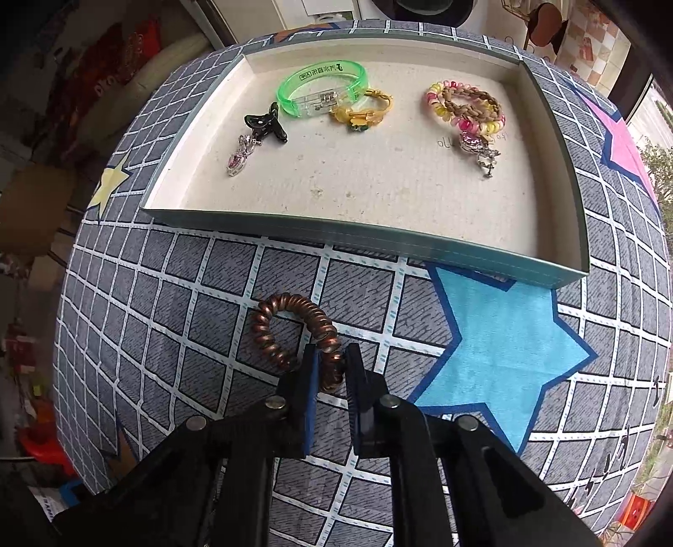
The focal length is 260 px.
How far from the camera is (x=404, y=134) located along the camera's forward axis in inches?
5.86

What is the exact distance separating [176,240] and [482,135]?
0.777ft

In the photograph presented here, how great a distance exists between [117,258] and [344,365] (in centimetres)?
24.6

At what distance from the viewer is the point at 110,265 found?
200mm

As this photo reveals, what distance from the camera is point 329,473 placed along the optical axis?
0.119 metres

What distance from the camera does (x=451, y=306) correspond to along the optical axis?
126 mm

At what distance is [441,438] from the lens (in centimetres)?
6.5

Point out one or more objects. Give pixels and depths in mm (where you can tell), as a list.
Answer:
- brown spiral hair tie (290, 333)
- gold bracelet (362, 114)
- black clip (267, 122): 158 mm
- blue star (501, 349): 114 mm
- open shallow tray (370, 238): 119 mm
- pink pendant (238, 162): 167 mm

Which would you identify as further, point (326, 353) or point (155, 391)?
point (155, 391)

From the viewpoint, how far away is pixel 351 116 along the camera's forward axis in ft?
0.497

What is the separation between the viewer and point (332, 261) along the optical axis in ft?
0.478

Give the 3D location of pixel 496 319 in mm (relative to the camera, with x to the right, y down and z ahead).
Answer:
(91, 17, 118)

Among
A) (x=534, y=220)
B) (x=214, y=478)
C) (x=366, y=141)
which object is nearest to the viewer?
(x=214, y=478)

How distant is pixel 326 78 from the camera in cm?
18.1

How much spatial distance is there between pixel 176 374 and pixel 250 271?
94mm

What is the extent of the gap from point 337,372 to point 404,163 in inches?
5.05

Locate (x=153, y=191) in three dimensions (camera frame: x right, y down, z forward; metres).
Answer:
(-0.137, -0.075, 0.157)

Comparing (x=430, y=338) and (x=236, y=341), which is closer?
(x=430, y=338)
